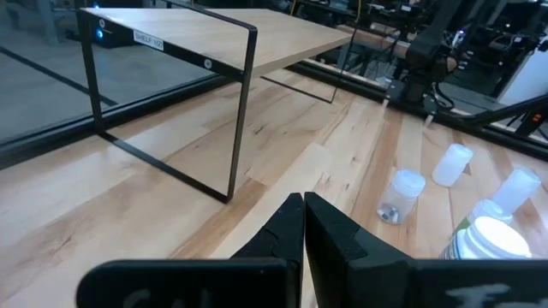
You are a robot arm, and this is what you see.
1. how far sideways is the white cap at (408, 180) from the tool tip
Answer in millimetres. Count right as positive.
135
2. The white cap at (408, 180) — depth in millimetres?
307
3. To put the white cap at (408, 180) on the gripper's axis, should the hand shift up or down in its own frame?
down
